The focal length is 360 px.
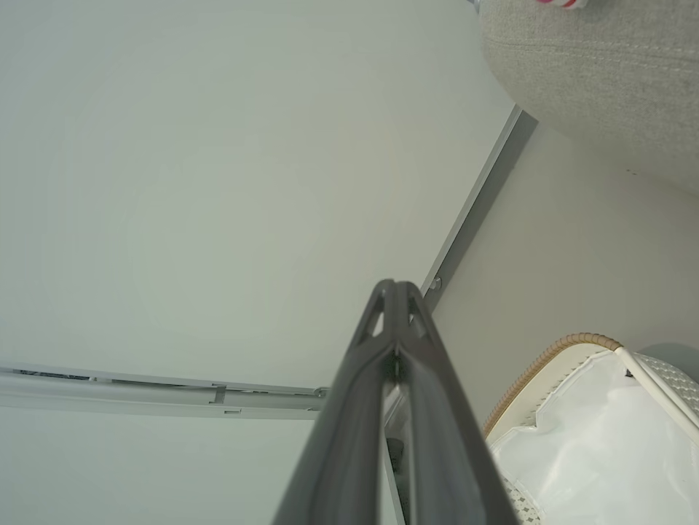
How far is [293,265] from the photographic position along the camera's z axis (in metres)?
0.772

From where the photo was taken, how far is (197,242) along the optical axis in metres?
0.713

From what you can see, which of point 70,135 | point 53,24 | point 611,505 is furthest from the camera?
point 70,135

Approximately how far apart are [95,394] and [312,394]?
19.41 inches

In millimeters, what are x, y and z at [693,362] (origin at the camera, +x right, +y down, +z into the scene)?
(385, 112, 357)

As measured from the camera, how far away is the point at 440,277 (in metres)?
0.920

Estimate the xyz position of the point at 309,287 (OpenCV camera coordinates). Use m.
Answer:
(-0.088, 0.056, 0.810)

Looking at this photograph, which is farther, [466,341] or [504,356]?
[466,341]

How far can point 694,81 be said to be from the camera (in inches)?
5.68

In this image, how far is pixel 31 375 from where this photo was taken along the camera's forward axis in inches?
32.11

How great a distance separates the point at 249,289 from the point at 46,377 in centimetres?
48.3

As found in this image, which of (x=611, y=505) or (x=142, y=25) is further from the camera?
(x=142, y=25)

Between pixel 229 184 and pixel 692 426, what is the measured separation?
683 millimetres

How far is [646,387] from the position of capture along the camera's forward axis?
263 millimetres

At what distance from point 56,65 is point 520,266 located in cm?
80.3

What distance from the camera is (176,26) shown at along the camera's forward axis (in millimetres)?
523

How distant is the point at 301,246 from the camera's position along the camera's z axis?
74.9cm

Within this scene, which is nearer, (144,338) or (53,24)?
(53,24)

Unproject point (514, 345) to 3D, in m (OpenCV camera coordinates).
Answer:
(0.300, 0.152, 0.625)

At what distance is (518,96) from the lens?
13.45 inches

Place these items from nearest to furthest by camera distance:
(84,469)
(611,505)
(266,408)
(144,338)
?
1. (611,505)
2. (84,469)
3. (144,338)
4. (266,408)

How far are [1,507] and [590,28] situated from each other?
0.961 metres

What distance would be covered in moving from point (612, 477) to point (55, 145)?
89.3cm
